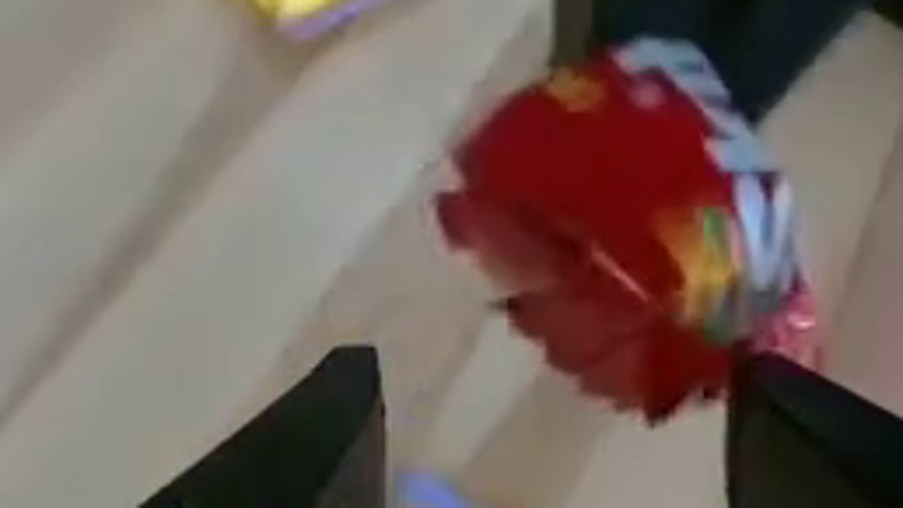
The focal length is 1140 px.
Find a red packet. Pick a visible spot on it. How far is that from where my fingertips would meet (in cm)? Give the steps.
Where the fingertips would meet: at (583, 411), depth ≈ 10.9 cm
Red packet: at (614, 208), depth ≈ 10.5 cm
Ahead = object depth - fingertip depth = 10.5 - 10.9 = -0.4 cm
Right of the fingertips ≈ 0.2 cm
Down from the fingertips ≈ -1.9 cm
Total distance = √(ahead² + right² + down²) = √((-0.4)² + 0.2² + (-1.9)²) = 2.0 cm
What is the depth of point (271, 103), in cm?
34.1
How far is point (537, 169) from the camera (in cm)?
10.7
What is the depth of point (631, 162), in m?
0.107
